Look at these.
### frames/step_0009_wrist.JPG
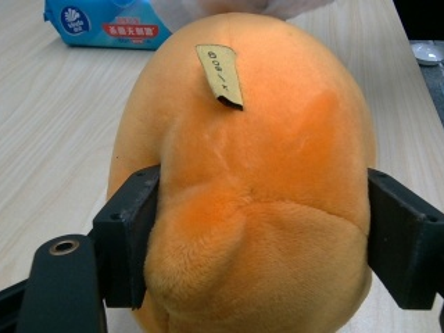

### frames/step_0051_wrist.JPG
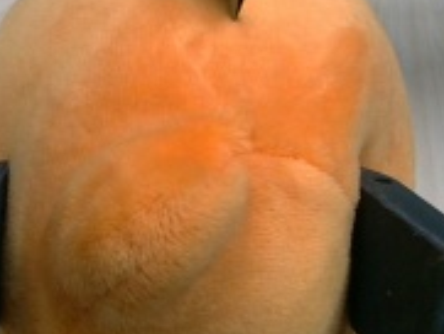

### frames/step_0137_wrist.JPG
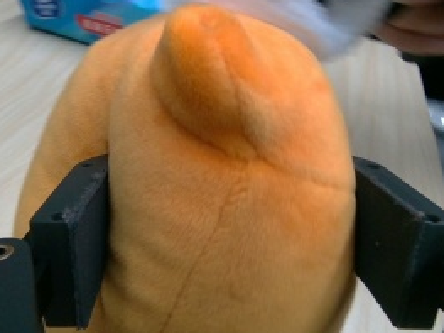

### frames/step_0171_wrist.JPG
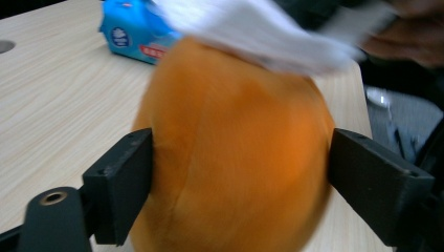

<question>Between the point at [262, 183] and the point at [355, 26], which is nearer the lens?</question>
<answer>point at [262, 183]</answer>
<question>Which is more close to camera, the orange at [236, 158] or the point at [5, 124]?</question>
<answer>orange at [236, 158]</answer>
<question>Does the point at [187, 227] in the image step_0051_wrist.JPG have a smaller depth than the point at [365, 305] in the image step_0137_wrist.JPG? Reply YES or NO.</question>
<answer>YES.</answer>
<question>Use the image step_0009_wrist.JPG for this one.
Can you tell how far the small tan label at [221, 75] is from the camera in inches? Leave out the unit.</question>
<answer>2.9</answer>
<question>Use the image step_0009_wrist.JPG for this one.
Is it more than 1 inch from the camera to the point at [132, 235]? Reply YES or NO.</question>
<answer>YES.</answer>
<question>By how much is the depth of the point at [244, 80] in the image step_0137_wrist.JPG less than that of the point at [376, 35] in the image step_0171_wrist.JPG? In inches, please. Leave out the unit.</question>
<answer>2.8</answer>
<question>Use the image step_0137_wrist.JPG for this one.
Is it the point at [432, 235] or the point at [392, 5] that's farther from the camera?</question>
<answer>point at [392, 5]</answer>
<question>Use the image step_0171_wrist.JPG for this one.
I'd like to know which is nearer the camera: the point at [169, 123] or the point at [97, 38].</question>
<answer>point at [169, 123]</answer>
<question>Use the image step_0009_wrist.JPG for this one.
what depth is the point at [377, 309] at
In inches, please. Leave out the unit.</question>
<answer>5.5</answer>
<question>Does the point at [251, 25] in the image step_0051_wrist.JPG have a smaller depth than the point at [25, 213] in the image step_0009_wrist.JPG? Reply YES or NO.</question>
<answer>YES.</answer>
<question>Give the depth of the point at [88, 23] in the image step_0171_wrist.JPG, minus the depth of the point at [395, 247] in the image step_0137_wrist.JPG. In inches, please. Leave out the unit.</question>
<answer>13.1</answer>
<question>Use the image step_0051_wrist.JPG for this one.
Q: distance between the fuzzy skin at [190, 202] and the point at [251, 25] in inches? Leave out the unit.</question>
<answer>1.2</answer>
